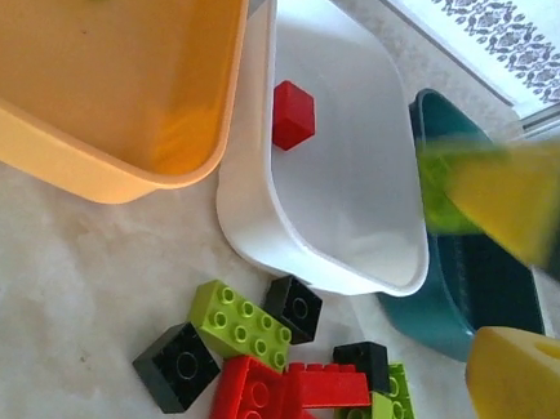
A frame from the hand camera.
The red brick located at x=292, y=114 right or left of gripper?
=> right
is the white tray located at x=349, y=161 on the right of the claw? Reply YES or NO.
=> YES.
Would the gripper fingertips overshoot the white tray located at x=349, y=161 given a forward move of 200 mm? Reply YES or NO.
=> NO.
